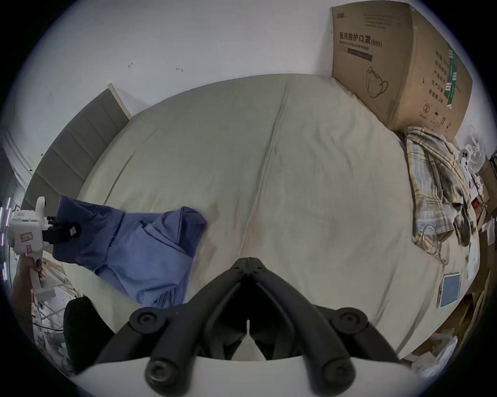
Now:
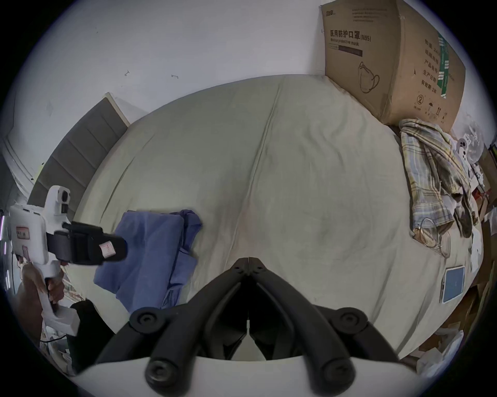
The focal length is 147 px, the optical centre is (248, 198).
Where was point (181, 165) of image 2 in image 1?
[185, 160]
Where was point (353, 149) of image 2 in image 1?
[361, 153]
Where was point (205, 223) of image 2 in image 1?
[210, 222]
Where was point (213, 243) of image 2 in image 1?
[220, 243]
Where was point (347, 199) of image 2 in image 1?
[354, 203]
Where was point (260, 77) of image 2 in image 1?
[267, 75]
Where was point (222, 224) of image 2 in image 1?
[230, 224]
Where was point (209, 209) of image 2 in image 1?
[217, 207]
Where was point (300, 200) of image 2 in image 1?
[310, 202]
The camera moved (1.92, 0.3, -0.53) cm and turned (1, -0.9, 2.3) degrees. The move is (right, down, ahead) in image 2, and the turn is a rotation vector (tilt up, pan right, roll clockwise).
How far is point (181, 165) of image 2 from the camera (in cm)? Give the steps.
Same point in image 1: (185, 160)
Lens distortion: too large to triangulate
Depth by eye: about 34.0 cm
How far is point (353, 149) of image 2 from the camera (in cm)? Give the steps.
Same point in image 1: (361, 153)
Lens distortion: too large to triangulate
Depth by eye: about 26.3 cm
